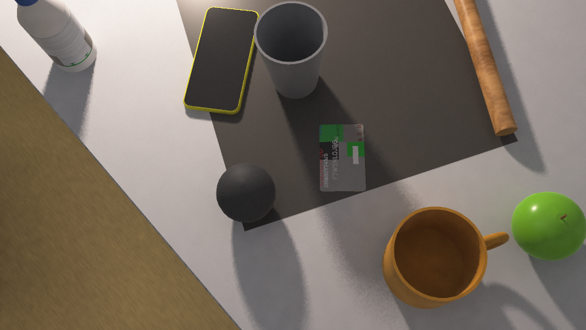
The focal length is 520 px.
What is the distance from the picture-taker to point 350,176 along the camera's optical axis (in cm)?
62.0

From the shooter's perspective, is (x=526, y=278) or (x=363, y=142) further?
(x=363, y=142)

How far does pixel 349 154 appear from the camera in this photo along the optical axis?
2.065 ft

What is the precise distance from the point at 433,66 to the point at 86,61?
0.450m

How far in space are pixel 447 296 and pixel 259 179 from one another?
23.9 cm

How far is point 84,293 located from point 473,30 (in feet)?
4.152

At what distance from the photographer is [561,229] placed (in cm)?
52.0

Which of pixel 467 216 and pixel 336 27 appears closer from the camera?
pixel 467 216

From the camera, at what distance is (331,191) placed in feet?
2.019

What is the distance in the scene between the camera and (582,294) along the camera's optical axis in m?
0.560

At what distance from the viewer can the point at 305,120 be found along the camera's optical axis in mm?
649

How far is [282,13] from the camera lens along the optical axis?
1.962 ft

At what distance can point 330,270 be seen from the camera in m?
0.584

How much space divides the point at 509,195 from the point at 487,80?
0.139 m

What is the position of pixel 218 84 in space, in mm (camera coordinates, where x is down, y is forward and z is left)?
(-102, 664, 94)

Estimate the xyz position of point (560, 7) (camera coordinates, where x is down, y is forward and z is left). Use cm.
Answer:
(-20.6, 68.4, -35.1)

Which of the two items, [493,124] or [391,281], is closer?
[391,281]
